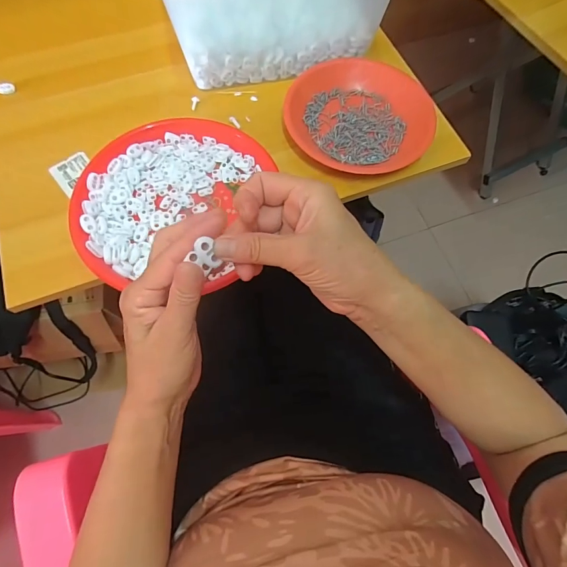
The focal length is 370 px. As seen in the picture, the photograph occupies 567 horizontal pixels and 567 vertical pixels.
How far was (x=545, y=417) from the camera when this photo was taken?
0.289 meters

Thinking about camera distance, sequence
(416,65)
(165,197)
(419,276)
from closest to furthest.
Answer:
1. (165,197)
2. (419,276)
3. (416,65)

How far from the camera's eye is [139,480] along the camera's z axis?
0.877ft

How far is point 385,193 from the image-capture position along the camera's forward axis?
3.463ft

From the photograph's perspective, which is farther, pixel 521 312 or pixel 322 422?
pixel 521 312

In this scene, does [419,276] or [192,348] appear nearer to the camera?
[192,348]

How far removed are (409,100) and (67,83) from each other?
48.2 centimetres

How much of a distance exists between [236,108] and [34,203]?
0.301m

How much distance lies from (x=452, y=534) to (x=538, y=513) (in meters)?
0.065

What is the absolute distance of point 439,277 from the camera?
988 millimetres

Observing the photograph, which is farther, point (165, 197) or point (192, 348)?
point (165, 197)

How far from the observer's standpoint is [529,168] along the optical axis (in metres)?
1.052

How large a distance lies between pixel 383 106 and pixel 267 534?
51.5 centimetres

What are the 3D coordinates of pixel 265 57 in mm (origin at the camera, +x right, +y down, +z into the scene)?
(-23, -302, 492)

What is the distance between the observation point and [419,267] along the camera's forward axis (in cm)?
101.9

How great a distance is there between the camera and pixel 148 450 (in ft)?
0.873

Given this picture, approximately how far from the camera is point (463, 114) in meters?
1.107

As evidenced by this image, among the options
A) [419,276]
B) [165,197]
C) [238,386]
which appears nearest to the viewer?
[165,197]

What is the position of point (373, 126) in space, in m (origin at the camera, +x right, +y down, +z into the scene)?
(0.121, -0.211, 0.493)

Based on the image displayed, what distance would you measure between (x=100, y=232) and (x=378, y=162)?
0.347 metres

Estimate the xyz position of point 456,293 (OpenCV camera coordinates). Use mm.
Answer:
(454, 27, 964)

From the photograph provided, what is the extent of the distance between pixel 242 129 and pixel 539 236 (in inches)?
38.37

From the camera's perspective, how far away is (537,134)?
39.18 inches
